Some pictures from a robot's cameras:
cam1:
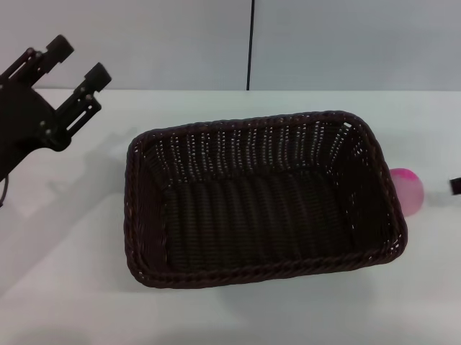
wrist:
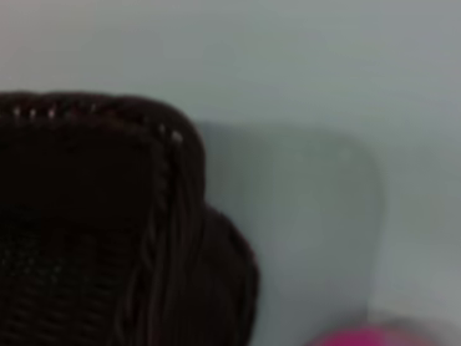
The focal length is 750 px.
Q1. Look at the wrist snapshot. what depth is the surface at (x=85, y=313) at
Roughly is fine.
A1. ~40cm

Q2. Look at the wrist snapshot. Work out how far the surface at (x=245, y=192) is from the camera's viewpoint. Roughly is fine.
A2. ~38cm

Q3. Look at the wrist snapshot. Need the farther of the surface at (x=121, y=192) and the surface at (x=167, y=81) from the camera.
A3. The surface at (x=167, y=81)

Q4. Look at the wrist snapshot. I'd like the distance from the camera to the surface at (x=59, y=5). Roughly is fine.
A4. ~52cm

